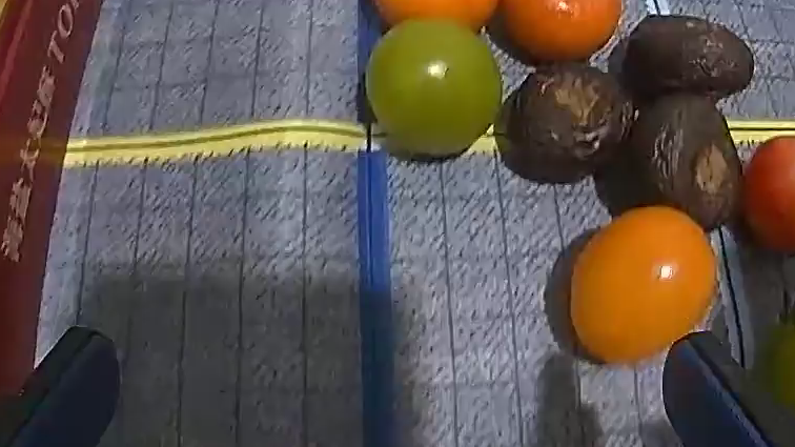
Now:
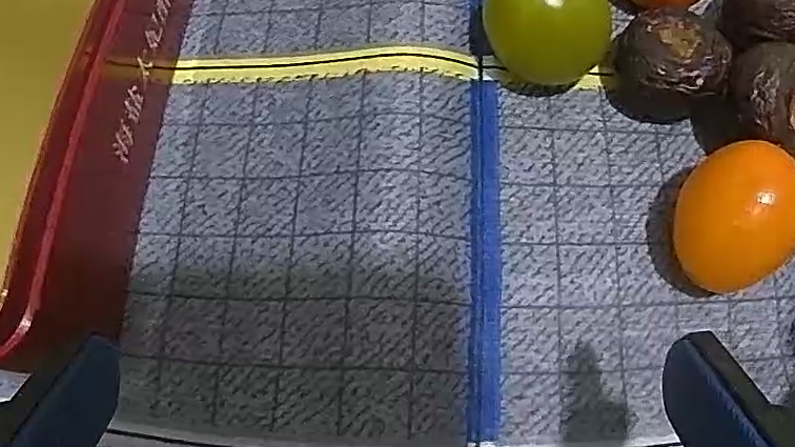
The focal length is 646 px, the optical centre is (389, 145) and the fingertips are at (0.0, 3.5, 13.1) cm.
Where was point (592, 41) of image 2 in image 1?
[478, 110]
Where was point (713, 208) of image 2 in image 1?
[611, 281]
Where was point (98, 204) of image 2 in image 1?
out of view
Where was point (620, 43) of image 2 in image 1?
[515, 103]
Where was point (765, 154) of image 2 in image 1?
[665, 221]
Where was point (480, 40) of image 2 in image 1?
[366, 109]
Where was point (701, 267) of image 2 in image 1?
[600, 339]
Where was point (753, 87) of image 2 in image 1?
[654, 149]
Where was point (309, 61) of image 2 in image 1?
[195, 139]
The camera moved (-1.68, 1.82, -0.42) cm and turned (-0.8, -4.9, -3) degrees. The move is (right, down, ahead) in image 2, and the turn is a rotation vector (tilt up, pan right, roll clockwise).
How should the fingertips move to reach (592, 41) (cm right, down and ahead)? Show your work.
Same point in image 1: (478, 110)
Lens distortion: small
Without the rotation = (478, 110) rotated by (0.8, 4.9, 3) degrees = (537, 107)
Shift in y = 107 − 41 = 66 px
Pixels from centre = 107 − 145 = -38 px
Depth = (focal length × move down − pixels from centre × move ahead) / shift = (646 × 1.82 − (-38) × (-0.42)) / 66 = (1175.72 − 15.96) / 66 = 1159.76 / 66 = 17.6 cm
Right of the camera ≈ 5.8 cm
Down from the camera ≈ -3.0 cm
Offset = (right, down, depth) − fingertips = (5.8, -3.0, 17.6) − (0.0, 3.5, 13.1) = (5.8, -6.5, 4.5) cm
Would closing now pinch that exact spot? no
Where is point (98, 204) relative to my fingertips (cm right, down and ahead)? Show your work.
Same point in image 1: out of view, so can't triangulate
Estimated depth ≈ 14.1 cm
Right of the camera ≈ -6.9 cm
Down from the camera ≈ 1.4 cm
Offset = (right, down, depth) − fingertips = (-6.9, 1.4, 14.1) − (0.0, 3.5, 13.1) = (-6.9, -2.1, 1.0) cm
Would closing now pinch that exact spot? no
